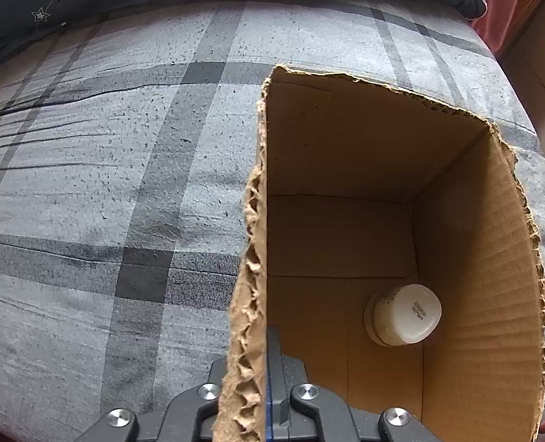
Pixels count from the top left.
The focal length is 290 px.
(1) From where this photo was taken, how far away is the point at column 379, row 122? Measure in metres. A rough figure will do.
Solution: 0.17
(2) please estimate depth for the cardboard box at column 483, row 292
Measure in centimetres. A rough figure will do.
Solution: 16
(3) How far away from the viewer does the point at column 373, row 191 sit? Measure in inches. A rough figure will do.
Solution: 10
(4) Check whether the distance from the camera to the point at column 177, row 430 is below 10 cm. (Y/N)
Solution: Y
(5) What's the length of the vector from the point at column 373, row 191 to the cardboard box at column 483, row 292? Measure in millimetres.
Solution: 130
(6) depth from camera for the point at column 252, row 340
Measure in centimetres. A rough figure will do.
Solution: 7
